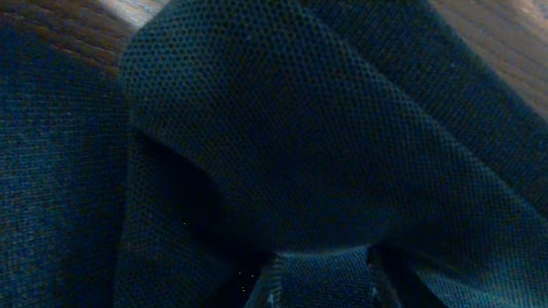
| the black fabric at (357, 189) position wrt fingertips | Right by 1.1 cm, up by 2.3 cm, forward by 0.2 cm |
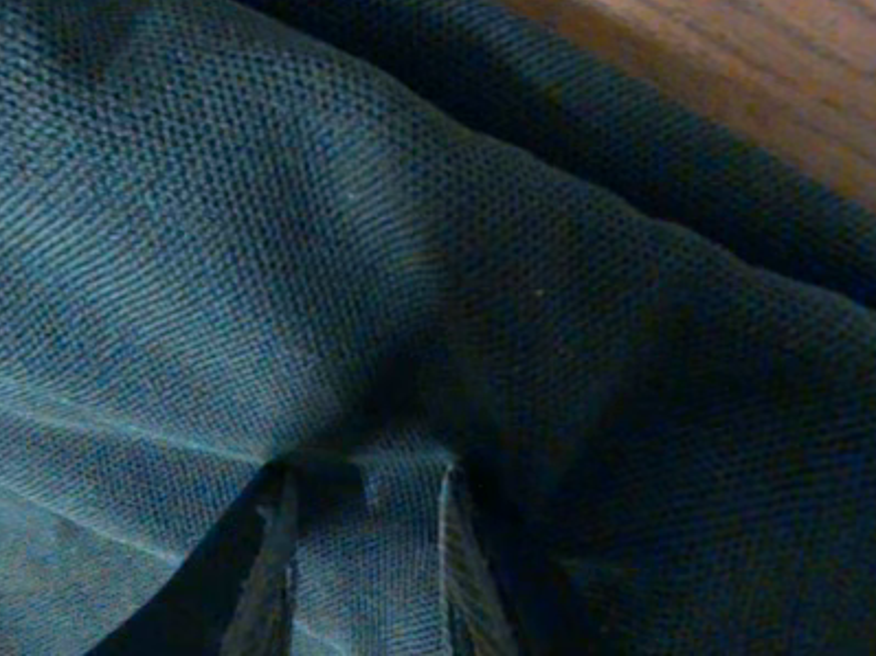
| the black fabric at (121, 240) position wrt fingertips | Left by 2.7 cm, up by 4.0 cm, forward by 0.0 cm |
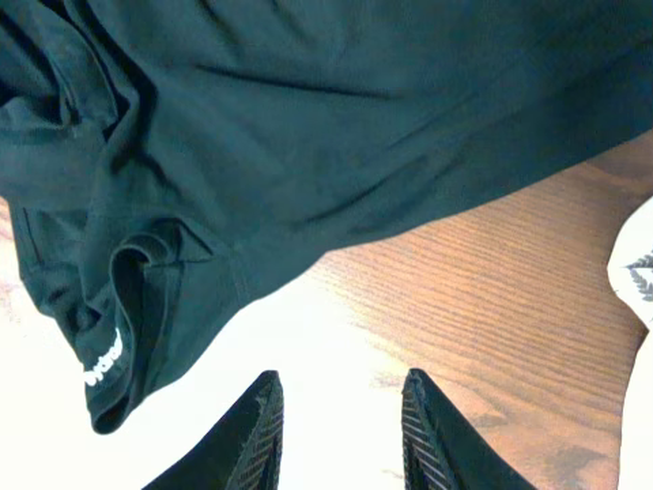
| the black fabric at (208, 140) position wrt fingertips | Left by 9.6 cm, up by 0.8 cm, forward by 23.8 cm |
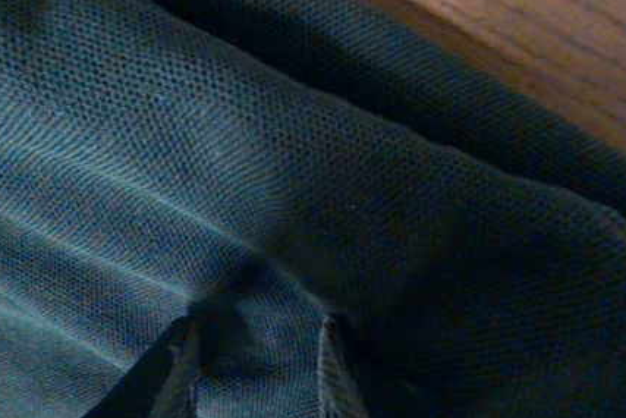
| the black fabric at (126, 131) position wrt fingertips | Left by 2.2 cm, up by 4.5 cm, forward by 0.4 cm |
